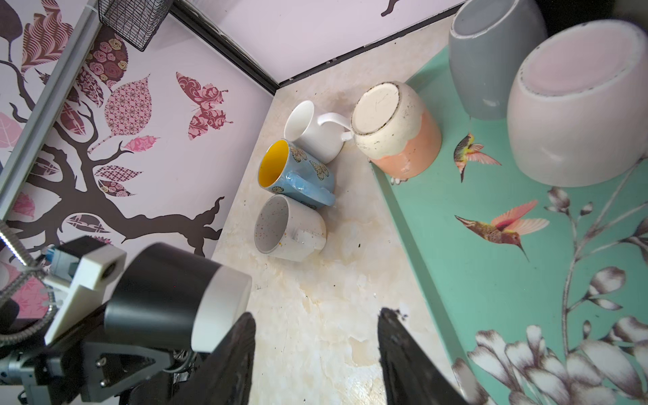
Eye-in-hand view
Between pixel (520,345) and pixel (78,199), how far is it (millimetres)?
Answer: The distance is about 831mm.
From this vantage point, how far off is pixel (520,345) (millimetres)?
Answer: Looks like 190mm.
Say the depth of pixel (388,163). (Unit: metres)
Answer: About 0.287m from the camera.
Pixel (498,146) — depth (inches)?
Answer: Estimated at 9.8in.
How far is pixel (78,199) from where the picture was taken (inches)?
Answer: It's roughly 21.6in from the lens.
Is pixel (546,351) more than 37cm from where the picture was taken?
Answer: nope
